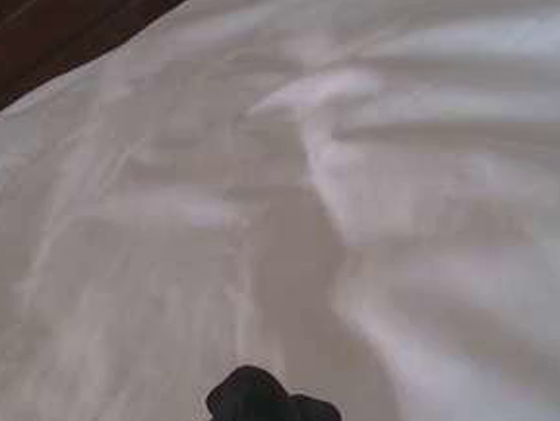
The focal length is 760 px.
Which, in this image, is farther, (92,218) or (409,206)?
(92,218)

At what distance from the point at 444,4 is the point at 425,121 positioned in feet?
0.53

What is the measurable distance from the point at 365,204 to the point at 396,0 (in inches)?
11.13

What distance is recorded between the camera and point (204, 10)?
3.720ft

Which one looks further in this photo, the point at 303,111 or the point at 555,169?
the point at 303,111

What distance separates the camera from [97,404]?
1.435ft

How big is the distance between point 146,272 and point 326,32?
0.31 meters

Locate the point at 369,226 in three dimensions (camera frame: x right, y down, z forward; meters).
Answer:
(0.050, 0.010, 0.433)

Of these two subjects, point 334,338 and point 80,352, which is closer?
point 334,338

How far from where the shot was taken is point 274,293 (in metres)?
0.43

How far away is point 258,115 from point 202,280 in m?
0.22

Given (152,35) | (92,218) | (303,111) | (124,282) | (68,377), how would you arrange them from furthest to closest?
(152,35)
(92,218)
(303,111)
(124,282)
(68,377)

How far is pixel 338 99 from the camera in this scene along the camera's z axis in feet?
1.88

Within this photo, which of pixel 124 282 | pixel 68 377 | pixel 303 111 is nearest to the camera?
pixel 68 377

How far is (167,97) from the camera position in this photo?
84.1 centimetres

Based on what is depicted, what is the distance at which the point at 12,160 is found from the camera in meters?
1.03

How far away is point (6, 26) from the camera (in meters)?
2.67

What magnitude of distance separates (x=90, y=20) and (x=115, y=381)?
243.9cm

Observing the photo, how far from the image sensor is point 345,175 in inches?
19.24

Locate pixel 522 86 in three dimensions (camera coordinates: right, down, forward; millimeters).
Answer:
(138, -70, 448)

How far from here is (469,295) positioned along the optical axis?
339 millimetres

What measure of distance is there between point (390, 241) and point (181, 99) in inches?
18.06

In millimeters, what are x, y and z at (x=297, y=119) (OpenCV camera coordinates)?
(13, -71, 618)
